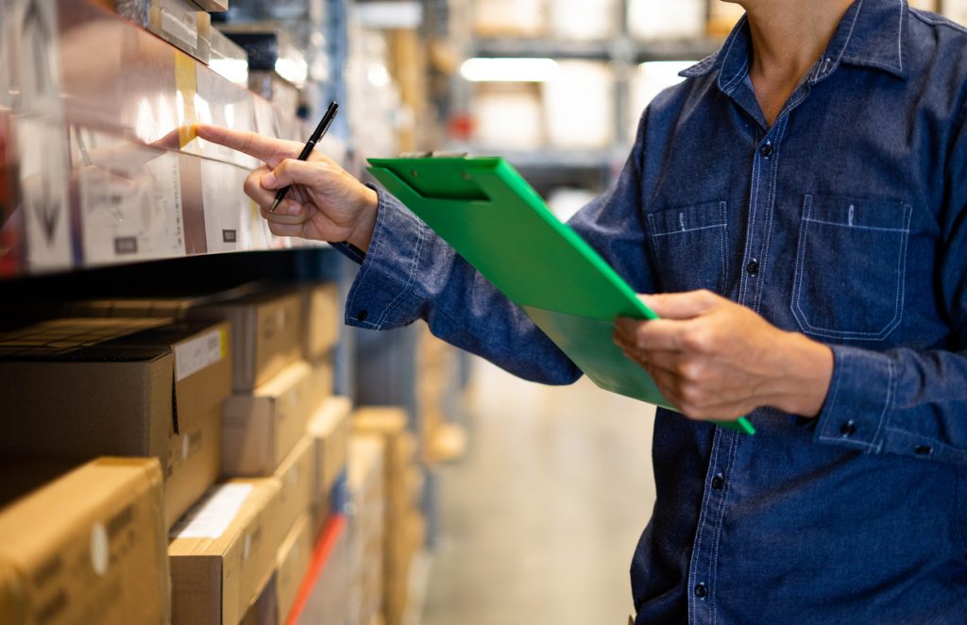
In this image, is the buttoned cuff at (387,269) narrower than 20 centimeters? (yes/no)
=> Yes
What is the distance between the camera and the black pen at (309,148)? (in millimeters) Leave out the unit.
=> 958
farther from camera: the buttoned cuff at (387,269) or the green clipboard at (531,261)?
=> buttoned cuff
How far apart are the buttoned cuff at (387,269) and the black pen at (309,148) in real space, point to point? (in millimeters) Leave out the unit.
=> 122
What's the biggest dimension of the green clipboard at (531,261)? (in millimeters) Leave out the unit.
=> 314
